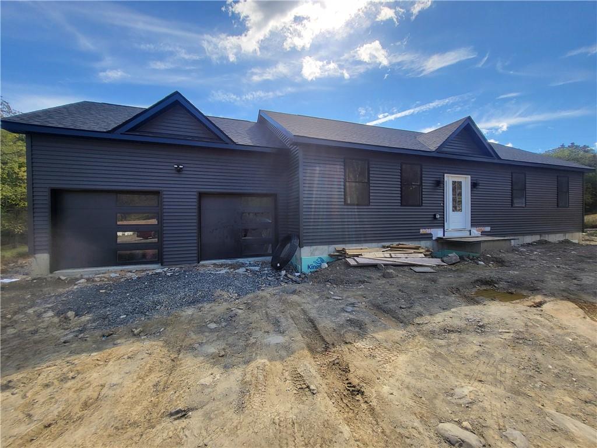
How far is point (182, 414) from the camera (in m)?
1.729
